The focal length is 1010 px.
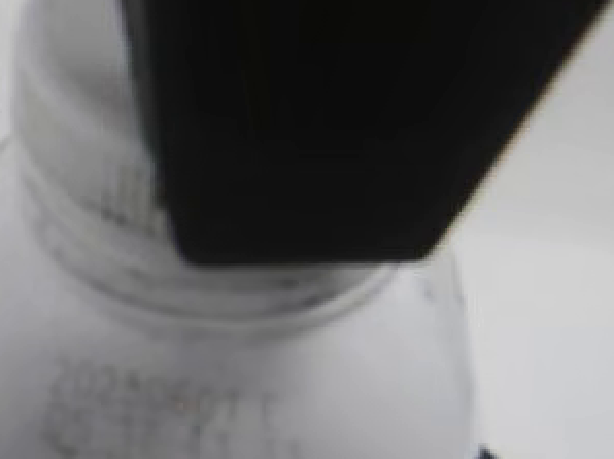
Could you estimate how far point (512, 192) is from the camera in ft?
0.83

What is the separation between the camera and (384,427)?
92 mm

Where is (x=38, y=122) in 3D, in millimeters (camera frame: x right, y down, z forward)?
(-22, -9, 81)

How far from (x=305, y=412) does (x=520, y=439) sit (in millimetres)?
125

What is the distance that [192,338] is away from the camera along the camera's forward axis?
0.288 feet

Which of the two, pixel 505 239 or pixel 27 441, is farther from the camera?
pixel 505 239

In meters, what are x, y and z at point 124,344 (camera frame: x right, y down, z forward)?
(-0.016, 0.010, 0.087)

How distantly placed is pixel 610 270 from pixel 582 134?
0.05 metres

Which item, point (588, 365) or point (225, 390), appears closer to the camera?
point (225, 390)

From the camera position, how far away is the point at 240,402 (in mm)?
88

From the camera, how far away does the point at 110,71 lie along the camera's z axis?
82 mm

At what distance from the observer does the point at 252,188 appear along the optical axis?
7.5 centimetres

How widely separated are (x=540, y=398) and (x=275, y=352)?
13.4 centimetres

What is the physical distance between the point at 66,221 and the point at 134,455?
2.1 cm

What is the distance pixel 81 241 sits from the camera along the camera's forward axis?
3.33 inches

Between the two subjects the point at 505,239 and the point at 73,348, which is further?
the point at 505,239

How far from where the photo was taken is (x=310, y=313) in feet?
0.29

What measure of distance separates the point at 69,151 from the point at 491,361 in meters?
0.15

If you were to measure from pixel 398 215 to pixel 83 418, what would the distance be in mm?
32

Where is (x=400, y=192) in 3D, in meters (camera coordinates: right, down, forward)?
(0.007, -0.003, 0.076)

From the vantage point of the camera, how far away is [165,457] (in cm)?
8.6
